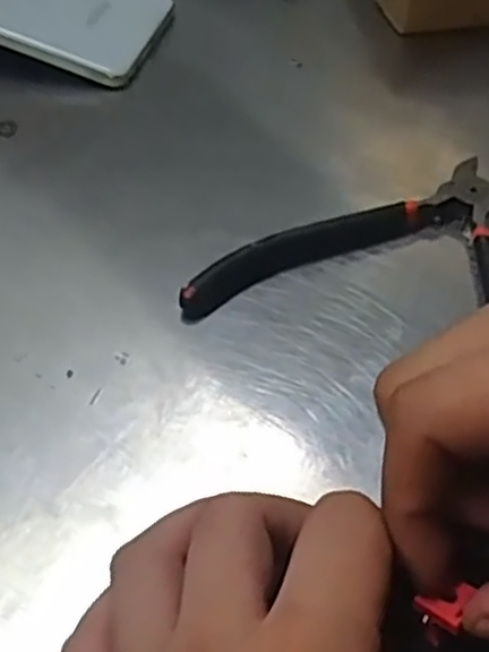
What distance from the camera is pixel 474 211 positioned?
329 mm

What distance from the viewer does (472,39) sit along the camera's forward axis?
1.396ft

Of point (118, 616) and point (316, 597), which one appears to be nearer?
point (316, 597)

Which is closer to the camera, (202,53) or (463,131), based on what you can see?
(463,131)

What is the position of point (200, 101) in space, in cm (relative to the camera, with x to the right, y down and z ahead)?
(-2.5, -13.0, 49.0)

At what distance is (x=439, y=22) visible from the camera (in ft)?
1.390

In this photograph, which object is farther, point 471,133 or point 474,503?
point 471,133

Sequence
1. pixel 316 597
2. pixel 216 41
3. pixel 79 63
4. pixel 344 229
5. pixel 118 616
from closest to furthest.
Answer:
1. pixel 316 597
2. pixel 118 616
3. pixel 344 229
4. pixel 79 63
5. pixel 216 41

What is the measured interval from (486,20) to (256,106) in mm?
135

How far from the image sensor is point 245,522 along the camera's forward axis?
21.1 cm

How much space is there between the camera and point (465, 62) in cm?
42.0

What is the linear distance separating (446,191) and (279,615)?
21.2 cm

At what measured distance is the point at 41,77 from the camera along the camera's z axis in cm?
41.2

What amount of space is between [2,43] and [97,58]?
46 mm

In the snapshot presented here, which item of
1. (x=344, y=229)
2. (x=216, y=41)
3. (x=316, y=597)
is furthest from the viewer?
(x=216, y=41)

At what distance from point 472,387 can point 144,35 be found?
0.311 m

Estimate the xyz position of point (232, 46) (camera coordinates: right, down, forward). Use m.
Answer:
(-0.006, -0.157, 0.479)

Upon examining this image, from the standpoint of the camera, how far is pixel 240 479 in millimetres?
477

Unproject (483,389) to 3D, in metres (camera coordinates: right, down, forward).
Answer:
(0.052, 0.014, 0.174)

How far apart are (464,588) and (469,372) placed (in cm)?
5.9

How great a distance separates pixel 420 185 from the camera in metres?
0.432

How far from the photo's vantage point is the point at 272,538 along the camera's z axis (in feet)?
0.690

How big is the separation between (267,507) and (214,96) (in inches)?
12.95
